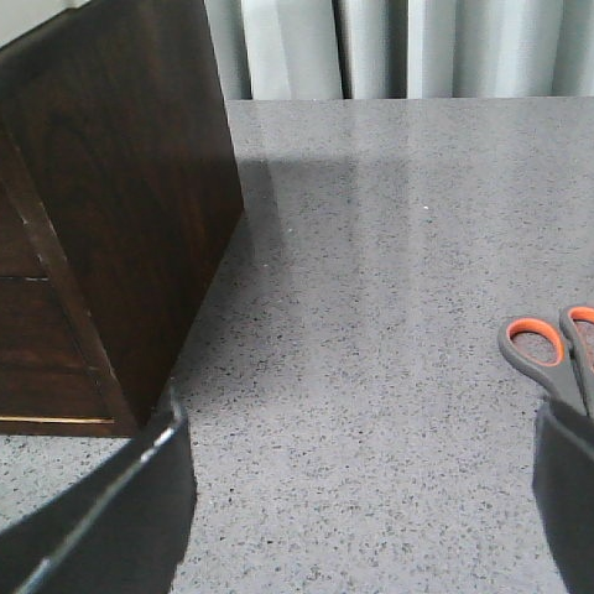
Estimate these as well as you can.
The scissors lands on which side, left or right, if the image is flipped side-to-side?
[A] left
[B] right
A
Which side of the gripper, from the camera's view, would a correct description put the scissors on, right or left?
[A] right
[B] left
A
